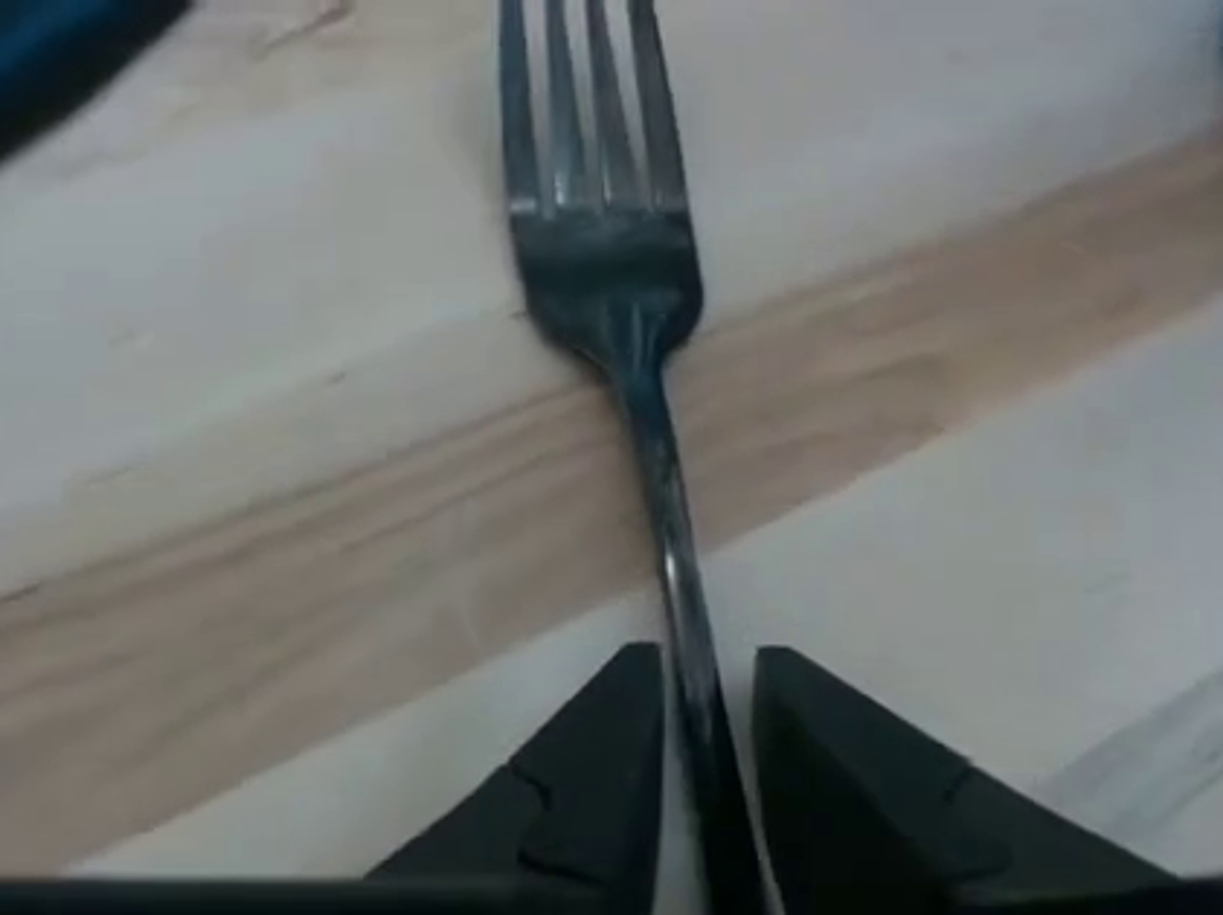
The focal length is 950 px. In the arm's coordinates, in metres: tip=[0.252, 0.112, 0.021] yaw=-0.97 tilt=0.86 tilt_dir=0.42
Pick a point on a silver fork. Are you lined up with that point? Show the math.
Silver fork: at (602, 230)
Where the gripper would land if it went straight down: (712, 696)
Offset right in the image ≈ -0.015 m
Offset up in the image ≈ 0.055 m
Image right, in the arm's axes = (cos(yaw), sin(yaw)) = (cos(-0.97), sin(-0.97)) = (0.565, -0.825)
Image up, in the arm's axes = (-sin(yaw), cos(yaw)) = (0.825, 0.565)
Move = offset right * image right + offset up * image up = -0.015 * (0.565, -0.825) + 0.055 * (0.825, 0.565) = (0.037, 0.043) m
Goal = tip + move = (0.252, 0.112) + (0.037, 0.043) = (0.289, 0.155) m
Distance to move = sqrt(0.037^2 + 0.043^2) = 0.057 m
Lined up (within 0.02 m)? 0.057 >= 0.02, so no
